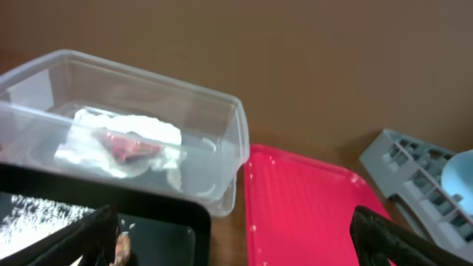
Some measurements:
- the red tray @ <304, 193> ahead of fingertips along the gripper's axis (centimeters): 29.1
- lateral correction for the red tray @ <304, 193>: right
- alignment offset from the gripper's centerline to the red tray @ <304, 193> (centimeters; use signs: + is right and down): [13.0, 23.3]
